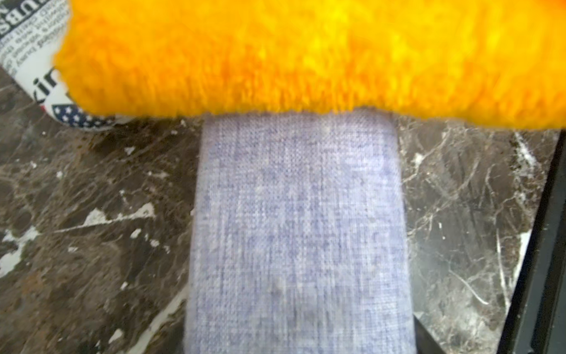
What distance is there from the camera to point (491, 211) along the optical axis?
18.0cm

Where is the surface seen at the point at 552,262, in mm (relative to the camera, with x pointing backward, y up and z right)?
(-175, -53, 177)

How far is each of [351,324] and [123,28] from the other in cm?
8.0

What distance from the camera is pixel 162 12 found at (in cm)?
6.0

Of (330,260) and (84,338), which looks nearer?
(330,260)

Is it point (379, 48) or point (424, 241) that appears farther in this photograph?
point (424, 241)

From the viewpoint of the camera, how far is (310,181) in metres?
0.072

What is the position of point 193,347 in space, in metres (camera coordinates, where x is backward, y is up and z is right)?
(-0.072, -0.039, -0.022)

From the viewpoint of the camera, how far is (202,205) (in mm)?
79

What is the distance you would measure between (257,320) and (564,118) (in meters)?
0.081

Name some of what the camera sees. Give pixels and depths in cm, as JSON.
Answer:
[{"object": "lilac woven-fabric eyeglass case", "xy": [300, 239], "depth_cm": 7.0}]

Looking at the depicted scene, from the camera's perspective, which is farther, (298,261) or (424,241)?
(424,241)

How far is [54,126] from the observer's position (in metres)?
0.156

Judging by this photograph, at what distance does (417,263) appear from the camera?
0.161 metres

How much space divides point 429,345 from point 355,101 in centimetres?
6.3

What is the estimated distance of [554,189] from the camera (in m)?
0.193

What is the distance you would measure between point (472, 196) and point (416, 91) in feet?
0.527

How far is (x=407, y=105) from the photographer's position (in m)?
0.061
